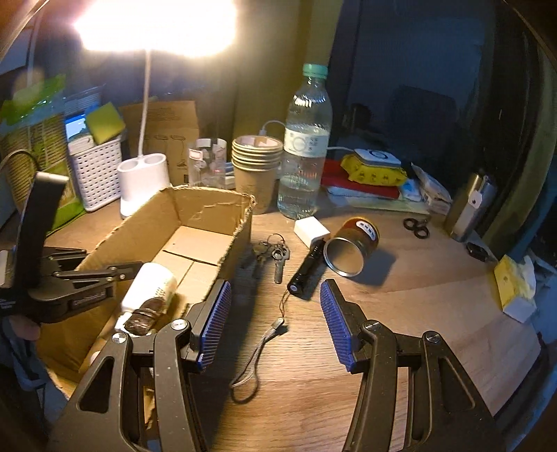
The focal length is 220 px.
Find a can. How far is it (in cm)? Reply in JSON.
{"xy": [347, 251], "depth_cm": 24.0}
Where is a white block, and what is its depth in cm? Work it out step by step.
Location: (308, 228)
Endpoints: (300, 239), (320, 222)
Size in the image = sqrt((320 - 300)^2 + (239 - 222)^2) = 26 px
Physical size ≈ 3.8 cm
Distance = focal length * physical size / size in the image = 220 * 3.8 / 26 = 32.2 cm
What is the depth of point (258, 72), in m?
0.35
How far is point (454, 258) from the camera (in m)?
0.29
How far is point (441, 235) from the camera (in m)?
0.35
